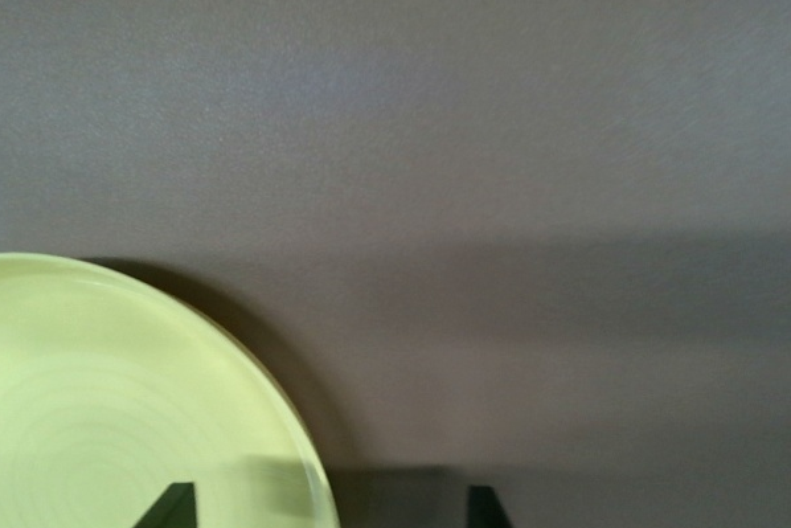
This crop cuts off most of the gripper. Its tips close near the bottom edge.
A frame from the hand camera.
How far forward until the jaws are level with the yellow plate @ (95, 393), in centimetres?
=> 1.1 centimetres
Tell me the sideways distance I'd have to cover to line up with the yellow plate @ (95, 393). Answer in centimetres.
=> Left: 8.1 centimetres
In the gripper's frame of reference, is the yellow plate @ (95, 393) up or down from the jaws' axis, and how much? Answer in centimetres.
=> Up: 3.3 centimetres
